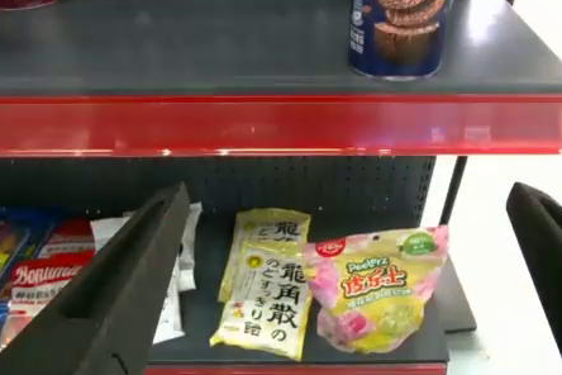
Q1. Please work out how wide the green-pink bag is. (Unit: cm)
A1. 15.6

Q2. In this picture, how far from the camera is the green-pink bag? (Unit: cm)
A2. 53.3

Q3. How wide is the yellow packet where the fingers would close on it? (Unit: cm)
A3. 11.9

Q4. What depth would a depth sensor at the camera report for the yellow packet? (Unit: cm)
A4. 65.4

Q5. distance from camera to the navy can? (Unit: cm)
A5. 25.5

